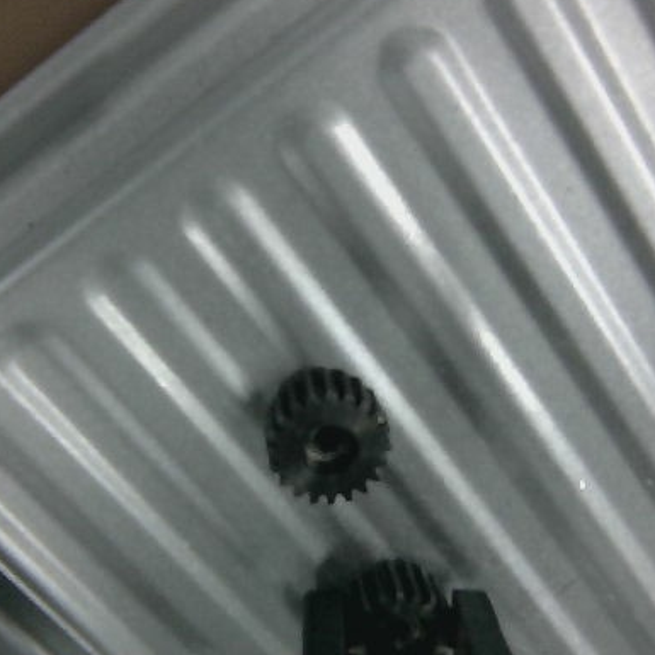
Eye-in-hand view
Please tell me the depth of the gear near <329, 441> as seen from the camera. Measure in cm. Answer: 13.3 cm
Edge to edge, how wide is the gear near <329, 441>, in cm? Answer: 2.0 cm
